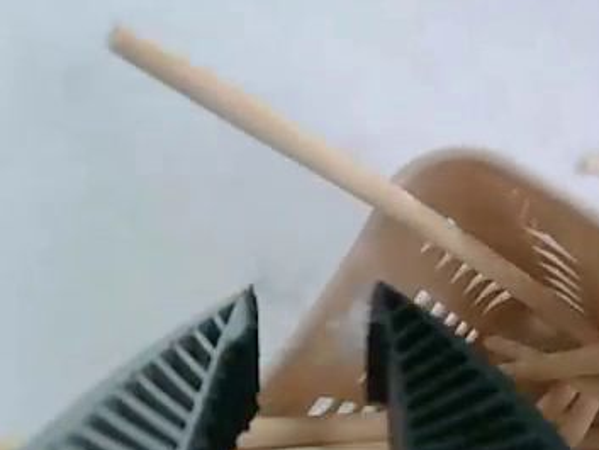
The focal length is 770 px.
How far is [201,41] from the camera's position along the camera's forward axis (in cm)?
32.6

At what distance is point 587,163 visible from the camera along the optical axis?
273 mm

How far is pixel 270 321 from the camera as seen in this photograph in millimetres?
297

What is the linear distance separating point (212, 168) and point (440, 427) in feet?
0.727

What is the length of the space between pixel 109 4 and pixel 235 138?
9.2 cm

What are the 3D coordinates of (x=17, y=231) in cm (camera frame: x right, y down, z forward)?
(-12.1, 0.3, 33.1)

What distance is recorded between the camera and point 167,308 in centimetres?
30.8

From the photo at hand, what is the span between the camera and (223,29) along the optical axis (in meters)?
0.324

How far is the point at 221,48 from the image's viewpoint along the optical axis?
1.058 ft

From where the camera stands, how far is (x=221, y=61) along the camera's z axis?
1.055 feet

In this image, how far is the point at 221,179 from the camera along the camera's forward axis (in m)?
0.311

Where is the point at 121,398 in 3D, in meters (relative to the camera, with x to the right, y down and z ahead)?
(-0.024, 0.024, 0.108)
